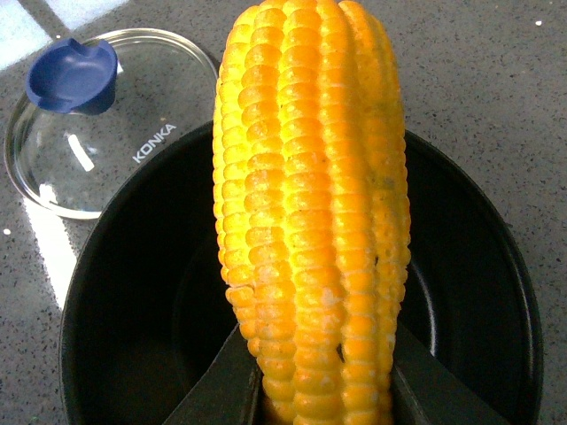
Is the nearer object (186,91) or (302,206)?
(302,206)

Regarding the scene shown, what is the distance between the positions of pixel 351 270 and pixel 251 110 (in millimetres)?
40

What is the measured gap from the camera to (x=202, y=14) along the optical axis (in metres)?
0.310

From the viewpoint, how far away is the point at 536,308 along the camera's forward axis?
0.116m

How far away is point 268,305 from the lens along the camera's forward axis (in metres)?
0.068

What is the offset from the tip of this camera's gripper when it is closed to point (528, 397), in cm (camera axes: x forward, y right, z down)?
(0.9, 6.9, 3.4)

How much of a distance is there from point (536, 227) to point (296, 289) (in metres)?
0.210

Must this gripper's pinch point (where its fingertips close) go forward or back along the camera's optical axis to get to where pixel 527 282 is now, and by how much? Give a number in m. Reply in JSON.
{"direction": "forward", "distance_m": 0.019}

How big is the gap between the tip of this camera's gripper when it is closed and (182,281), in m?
0.128

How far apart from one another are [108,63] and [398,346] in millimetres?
238

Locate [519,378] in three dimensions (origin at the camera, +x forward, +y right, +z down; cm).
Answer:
(11.4, 7.7, 5.3)

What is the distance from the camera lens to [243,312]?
0.238ft

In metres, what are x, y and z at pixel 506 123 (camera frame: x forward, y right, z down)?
(0.243, 0.155, -0.065)

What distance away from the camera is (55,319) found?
21.9 centimetres

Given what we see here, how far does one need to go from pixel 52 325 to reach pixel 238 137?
0.212m

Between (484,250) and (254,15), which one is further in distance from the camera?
(484,250)

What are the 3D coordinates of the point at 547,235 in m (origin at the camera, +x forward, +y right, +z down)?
(0.211, 0.159, 0.011)

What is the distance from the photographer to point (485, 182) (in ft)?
0.745

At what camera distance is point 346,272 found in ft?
0.222

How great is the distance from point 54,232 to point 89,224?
0.085 ft

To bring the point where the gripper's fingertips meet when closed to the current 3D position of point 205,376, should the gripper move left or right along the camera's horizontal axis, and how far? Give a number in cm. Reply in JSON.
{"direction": "left", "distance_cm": 2.2}

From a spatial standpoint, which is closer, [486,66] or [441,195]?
[441,195]

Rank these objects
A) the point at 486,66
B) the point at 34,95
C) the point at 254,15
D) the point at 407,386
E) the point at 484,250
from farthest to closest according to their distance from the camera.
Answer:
the point at 486,66, the point at 34,95, the point at 484,250, the point at 254,15, the point at 407,386

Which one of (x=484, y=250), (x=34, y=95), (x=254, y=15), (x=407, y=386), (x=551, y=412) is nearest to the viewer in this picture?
(x=407, y=386)

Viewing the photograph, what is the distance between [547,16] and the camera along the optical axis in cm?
27.7

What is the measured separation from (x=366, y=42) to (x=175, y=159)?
102 mm

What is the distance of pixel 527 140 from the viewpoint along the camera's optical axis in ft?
0.776
